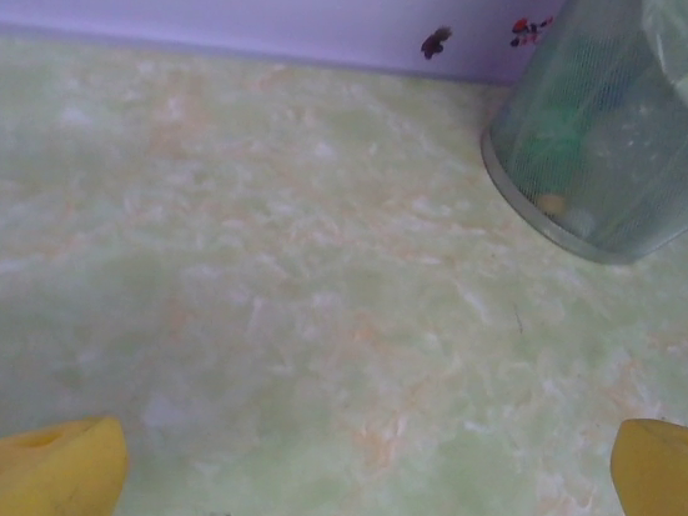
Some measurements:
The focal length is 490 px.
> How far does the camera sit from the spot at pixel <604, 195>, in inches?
about 15.7 in
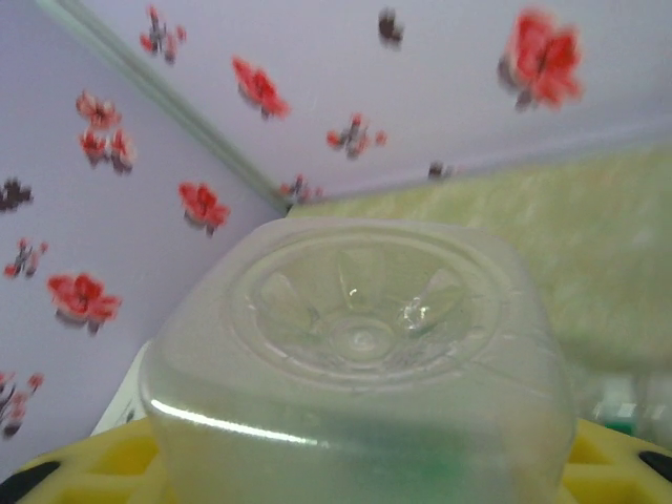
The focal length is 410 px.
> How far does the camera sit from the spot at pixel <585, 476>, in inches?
about 2.2 in
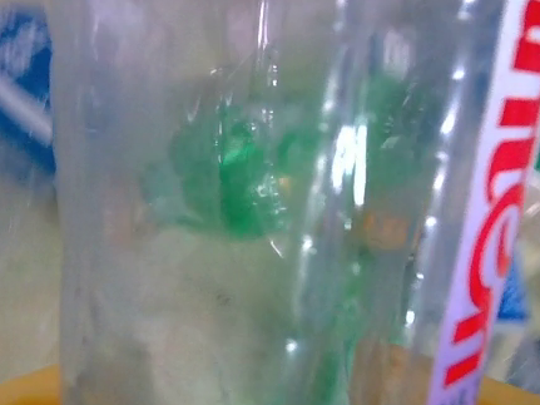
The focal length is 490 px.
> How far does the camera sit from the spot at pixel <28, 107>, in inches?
about 6.3 in
